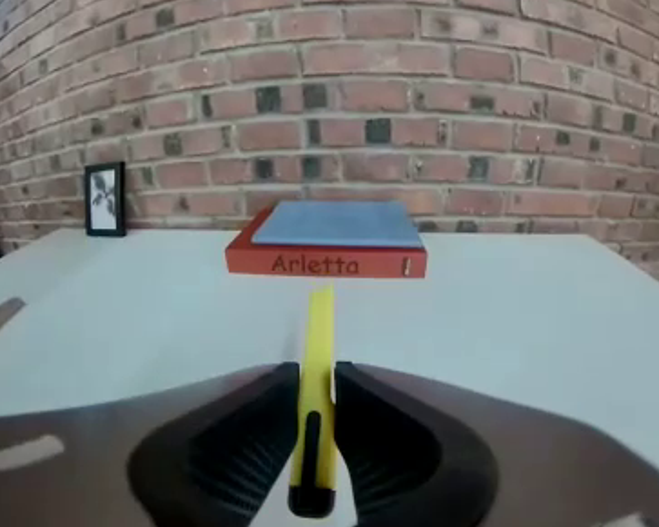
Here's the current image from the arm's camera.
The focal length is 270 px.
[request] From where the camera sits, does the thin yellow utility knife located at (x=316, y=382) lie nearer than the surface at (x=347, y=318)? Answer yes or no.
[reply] Yes.
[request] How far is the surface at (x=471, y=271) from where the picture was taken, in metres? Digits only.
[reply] 0.356
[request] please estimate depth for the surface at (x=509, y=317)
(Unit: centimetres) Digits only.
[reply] 27.6
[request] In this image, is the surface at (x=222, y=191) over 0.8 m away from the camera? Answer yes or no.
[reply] No.
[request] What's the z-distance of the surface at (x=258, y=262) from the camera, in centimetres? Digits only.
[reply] 34.3
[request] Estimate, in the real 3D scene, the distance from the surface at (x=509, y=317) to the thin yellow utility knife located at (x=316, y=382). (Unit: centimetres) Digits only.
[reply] 26.1
